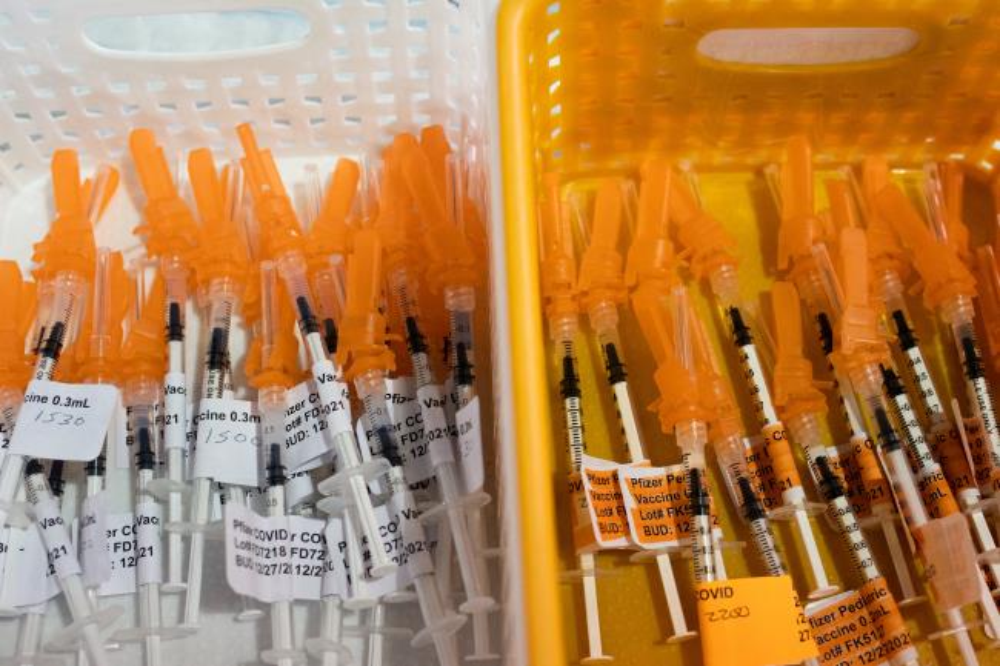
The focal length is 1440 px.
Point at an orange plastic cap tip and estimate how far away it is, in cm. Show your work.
Location: (653, 229)
Opposite edges: (650, 279), (657, 160)
Size in pixels = √((657 − 650)² + (279 − 160)²) = 119 px
Actual size ≈ 3.8 cm
Depth = focal length × actual size ÷ size in pixels = 1440 × 3.8 ÷ 119 = 46.0 cm
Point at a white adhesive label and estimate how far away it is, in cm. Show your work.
Location: (63, 420)
Opposite edges: (11, 439), (117, 402)
Size in pixels = √((117 − 11)² + (439 − 402)²) = 112 px
Actual size ≈ 3.4 cm
Depth = focal length × actual size ÷ size in pixels = 1440 × 3.4 ÷ 112 = 43.7 cm
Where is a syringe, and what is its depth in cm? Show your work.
Location: (459, 305)
Opposite edges: (436, 125), (486, 660)
Size in pixels = √((486 − 436)² + (660 − 125)²) = 537 px
Actual size ≈ 16.8 cm
Depth = focal length × actual size ÷ size in pixels = 1440 × 16.8 ÷ 537 = 45.1 cm
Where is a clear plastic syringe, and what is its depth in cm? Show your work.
Location: (605, 313)
Opposite edges: (642, 169), (670, 640)
Size in pixels = √((670 − 642)² + (640 − 169)²) = 472 px
Actual size ≈ 15.1 cm
Depth = focal length × actual size ÷ size in pixels = 1440 × 15.1 ÷ 472 = 46.1 cm
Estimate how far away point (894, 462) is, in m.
0.441
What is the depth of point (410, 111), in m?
0.497
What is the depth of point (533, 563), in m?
0.374
